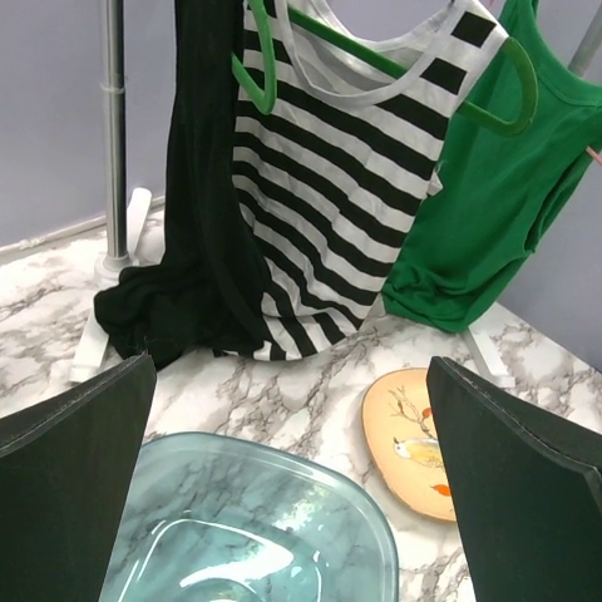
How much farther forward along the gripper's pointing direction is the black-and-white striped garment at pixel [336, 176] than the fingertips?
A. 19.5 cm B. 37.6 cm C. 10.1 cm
B
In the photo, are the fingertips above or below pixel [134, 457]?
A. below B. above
B
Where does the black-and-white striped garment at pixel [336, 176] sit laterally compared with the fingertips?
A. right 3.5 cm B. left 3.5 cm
A
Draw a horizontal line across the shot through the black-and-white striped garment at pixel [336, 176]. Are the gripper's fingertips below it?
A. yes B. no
A
